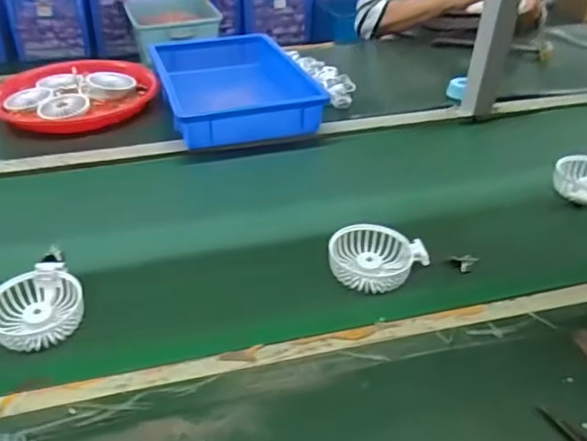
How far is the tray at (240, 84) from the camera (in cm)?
97.8
